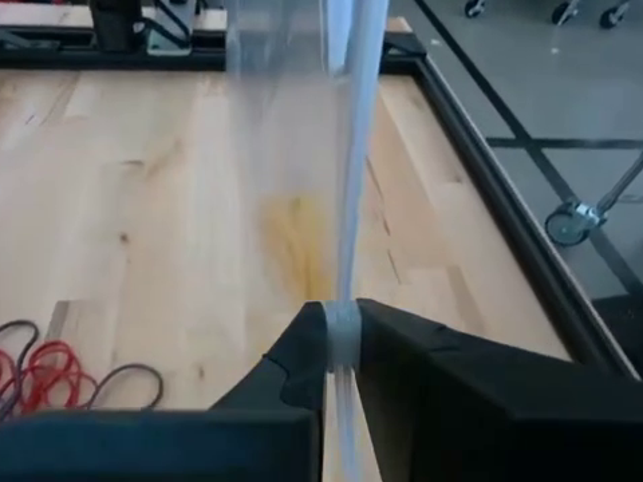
point (465, 36) depth (from camera): 2.493 metres.
point (355, 348) z distance from camera: 0.081 metres.
depth of point (591, 107): 2.116 metres.
